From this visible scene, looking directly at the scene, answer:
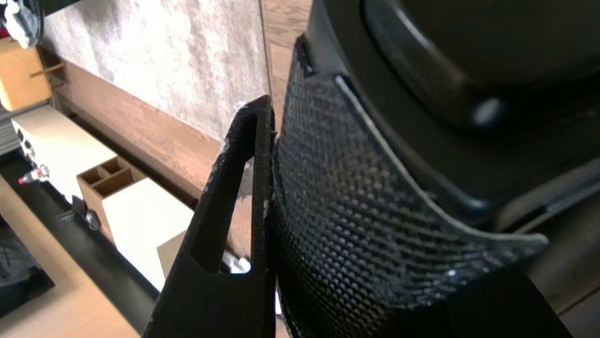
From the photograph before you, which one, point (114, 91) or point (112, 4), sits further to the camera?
point (114, 91)

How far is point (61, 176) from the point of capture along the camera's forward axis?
332.1 centimetres

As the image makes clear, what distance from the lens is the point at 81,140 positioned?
3.431 metres

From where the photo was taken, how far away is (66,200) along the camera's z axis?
359.4 cm

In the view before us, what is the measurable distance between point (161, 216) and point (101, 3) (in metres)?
1.216

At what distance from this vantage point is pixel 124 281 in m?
3.034

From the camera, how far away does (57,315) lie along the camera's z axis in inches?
112.49

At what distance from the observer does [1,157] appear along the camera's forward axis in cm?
403.8

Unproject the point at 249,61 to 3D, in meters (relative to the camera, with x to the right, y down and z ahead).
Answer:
(-0.206, -0.433, 2.011)

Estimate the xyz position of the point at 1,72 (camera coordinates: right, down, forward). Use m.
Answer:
(-1.986, -0.644, 3.262)

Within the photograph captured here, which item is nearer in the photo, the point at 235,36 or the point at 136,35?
the point at 235,36

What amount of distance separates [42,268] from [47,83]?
1296mm

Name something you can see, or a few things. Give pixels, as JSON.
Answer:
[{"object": "kettle handle", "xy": [356, 226]}]

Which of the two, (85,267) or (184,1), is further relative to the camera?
(85,267)

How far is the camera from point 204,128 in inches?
98.69

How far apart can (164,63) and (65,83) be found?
161.5 centimetres

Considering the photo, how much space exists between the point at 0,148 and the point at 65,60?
3.684 ft

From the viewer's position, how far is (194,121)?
2.553 metres
